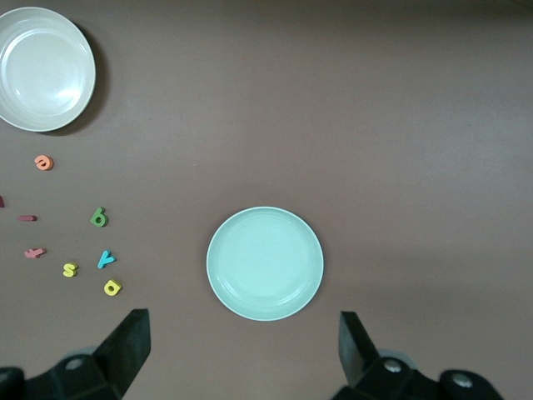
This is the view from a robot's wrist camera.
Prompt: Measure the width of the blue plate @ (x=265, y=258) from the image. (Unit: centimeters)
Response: I'd say 20 centimeters.

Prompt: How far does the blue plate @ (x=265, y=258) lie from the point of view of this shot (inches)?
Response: Depth: 22 inches.

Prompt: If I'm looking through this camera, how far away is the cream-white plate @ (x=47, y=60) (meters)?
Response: I'd say 0.55 meters.

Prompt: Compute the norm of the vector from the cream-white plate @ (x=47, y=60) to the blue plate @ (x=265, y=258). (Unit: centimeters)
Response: Roughly 51 centimeters.

